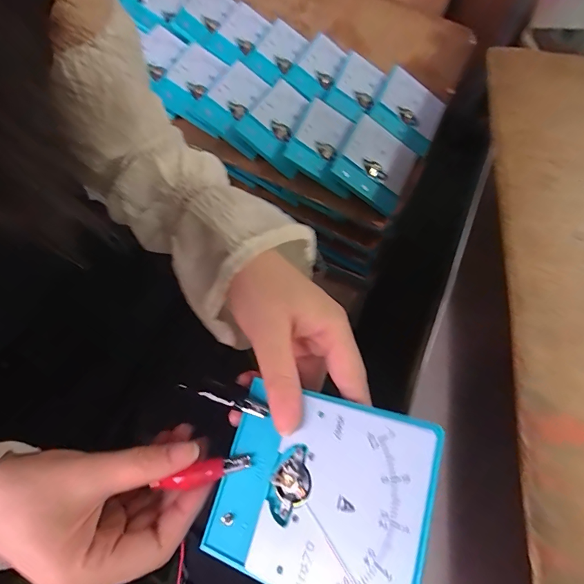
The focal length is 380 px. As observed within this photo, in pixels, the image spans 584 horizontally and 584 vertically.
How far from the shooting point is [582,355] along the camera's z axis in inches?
8.80

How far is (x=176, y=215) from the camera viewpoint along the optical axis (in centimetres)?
28.8

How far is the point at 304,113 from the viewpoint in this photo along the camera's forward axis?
1.691 feet

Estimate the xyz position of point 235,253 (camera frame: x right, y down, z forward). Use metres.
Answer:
(-0.034, -0.023, 0.233)

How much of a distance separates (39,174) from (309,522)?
1.319 ft

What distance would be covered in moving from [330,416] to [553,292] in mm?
162

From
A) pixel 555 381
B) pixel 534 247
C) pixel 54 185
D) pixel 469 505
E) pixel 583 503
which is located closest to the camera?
pixel 583 503

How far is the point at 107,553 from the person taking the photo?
0.196 metres

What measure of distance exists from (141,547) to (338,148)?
471mm

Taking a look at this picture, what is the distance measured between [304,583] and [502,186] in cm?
27.7

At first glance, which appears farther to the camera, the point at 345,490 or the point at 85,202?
the point at 85,202

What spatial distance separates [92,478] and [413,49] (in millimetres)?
750

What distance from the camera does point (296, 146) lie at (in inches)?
19.18

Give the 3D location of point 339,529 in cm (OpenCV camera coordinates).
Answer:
(2.4, 11.8, 19.0)

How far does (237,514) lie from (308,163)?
0.400 meters

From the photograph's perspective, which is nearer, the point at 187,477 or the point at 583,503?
the point at 583,503

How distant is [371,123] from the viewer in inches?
20.11

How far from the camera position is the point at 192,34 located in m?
0.556

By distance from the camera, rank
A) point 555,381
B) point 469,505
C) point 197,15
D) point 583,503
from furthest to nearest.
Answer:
point 197,15 > point 469,505 > point 555,381 > point 583,503

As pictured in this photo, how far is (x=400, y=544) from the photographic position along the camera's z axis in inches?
7.03

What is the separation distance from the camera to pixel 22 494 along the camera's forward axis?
200 millimetres

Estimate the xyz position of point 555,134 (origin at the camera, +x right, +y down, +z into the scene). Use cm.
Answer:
(20.5, -12.3, 29.9)

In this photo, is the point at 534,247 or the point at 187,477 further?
the point at 534,247
